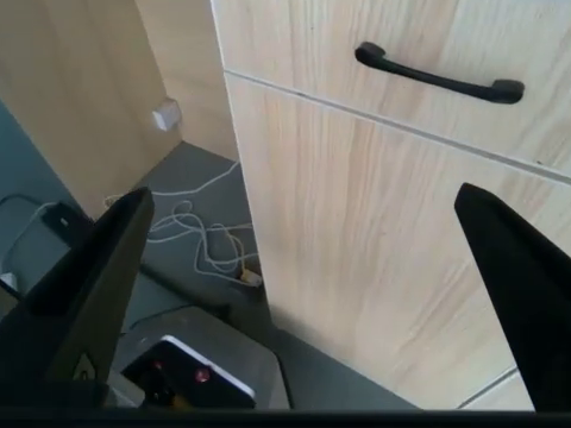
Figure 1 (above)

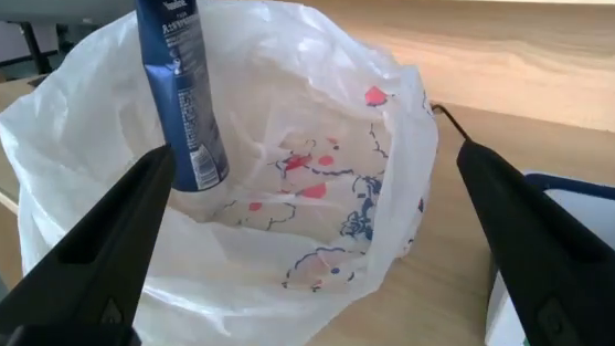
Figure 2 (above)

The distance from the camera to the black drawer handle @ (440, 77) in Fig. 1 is 1.0 feet.
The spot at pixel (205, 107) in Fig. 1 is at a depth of 4.5 feet.
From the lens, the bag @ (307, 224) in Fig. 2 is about 1.0 feet away.
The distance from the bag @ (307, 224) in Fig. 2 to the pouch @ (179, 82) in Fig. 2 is 0.5 feet.
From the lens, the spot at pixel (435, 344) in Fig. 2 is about 0.7 feet away.
